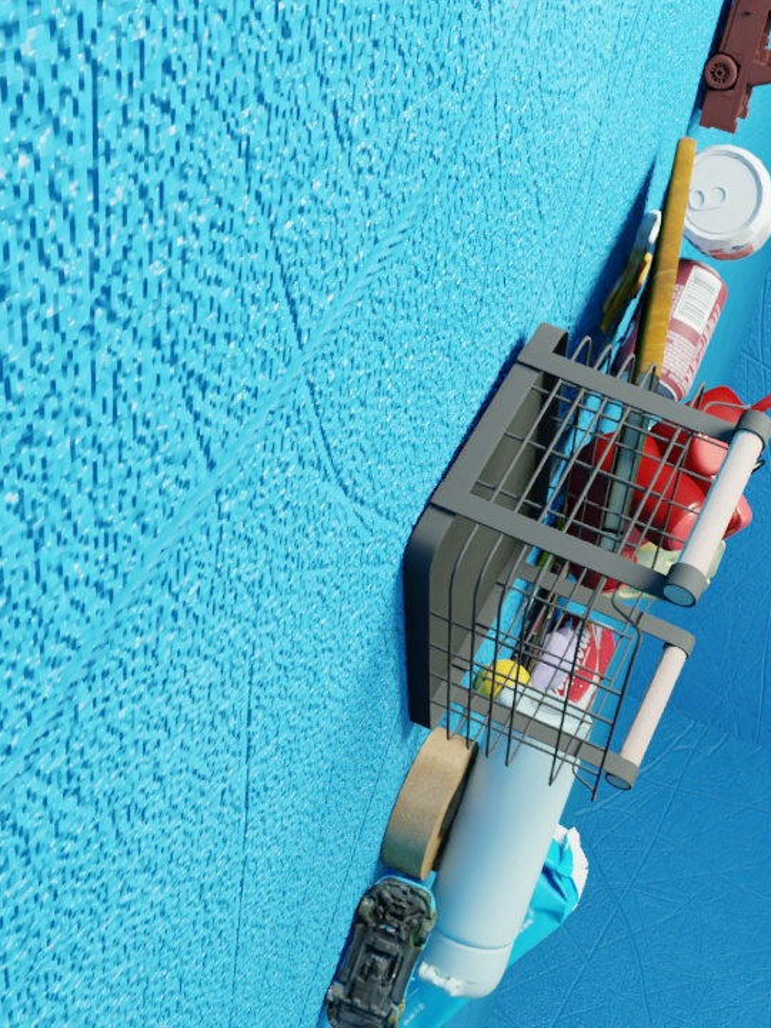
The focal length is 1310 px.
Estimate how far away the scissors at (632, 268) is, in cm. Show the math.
Opposite edges: (659, 211), (605, 334)
Physical size across the line of sight ≈ 9.3 cm
Size in the image = √((659 − 605)² + (334 − 211)²) = 134 px
Distance from the camera = focal length × physical size / size in the image = 1310 × 9.3 / 134 = 90.9 cm
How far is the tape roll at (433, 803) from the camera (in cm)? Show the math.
Opposite edges: (454, 734), (401, 873)
Physical size across the line of sight ≈ 9.6 cm
Size in the image = √((454 − 401)² + (873 − 734)²) = 149 px
Distance from the camera = focal length × physical size / size in the image = 1310 × 9.6 / 149 = 84.4 cm
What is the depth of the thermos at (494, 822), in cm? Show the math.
Opposite edges: (547, 692), (447, 993)
Physical size across the line of sight ≈ 20.8 cm
Size in the image = √((547 − 447)² + (993 − 692)²) = 317 px
Distance from the camera = focal length × physical size / size in the image = 1310 × 20.8 / 317 = 86.0 cm
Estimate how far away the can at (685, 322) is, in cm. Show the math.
Opposite edges: (723, 281), (661, 384)
Physical size across the line of sight ≈ 9.7 cm
Size in the image = √((723 − 661)² + (384 − 281)²) = 120 px
Distance from the camera = focal length × physical size / size in the image = 1310 × 9.7 / 120 = 105.9 cm
